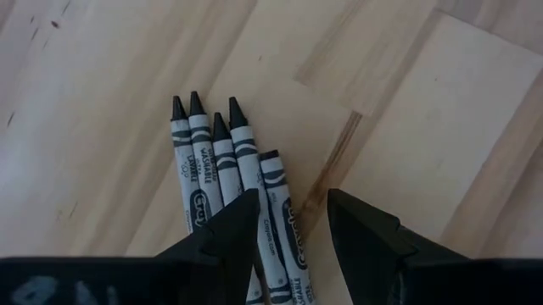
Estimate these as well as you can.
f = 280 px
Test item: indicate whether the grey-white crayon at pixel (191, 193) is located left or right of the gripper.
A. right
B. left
B

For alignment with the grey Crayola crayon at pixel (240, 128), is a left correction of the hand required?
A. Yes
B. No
A

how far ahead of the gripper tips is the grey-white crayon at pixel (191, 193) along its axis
0.9 centimeters

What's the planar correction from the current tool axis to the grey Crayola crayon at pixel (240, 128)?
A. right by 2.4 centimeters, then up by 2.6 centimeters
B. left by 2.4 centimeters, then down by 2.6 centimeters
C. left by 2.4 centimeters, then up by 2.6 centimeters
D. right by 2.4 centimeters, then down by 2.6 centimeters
C

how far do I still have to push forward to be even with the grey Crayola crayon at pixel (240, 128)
1.7 centimeters

